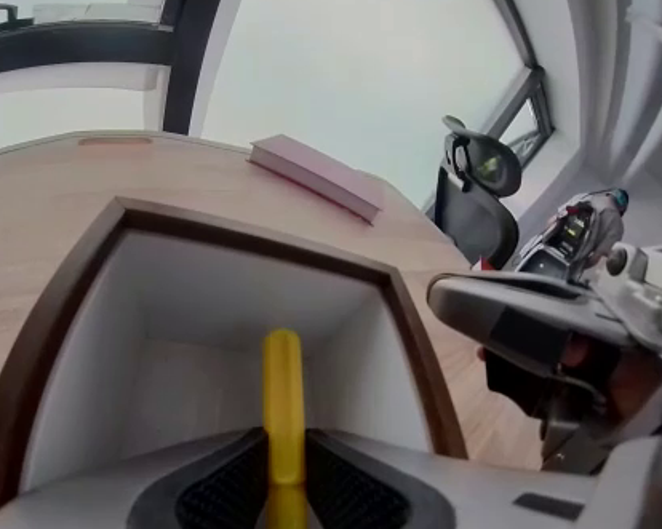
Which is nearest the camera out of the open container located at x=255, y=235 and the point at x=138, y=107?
the open container located at x=255, y=235
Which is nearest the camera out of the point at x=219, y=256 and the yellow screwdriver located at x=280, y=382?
the point at x=219, y=256
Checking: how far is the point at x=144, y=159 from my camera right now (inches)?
about 10.6 inches
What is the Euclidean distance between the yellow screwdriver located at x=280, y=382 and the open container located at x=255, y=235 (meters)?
about 0.072 meters
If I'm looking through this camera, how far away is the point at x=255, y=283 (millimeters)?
about 99 millimeters
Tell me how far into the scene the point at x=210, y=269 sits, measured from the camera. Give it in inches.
about 3.5 inches
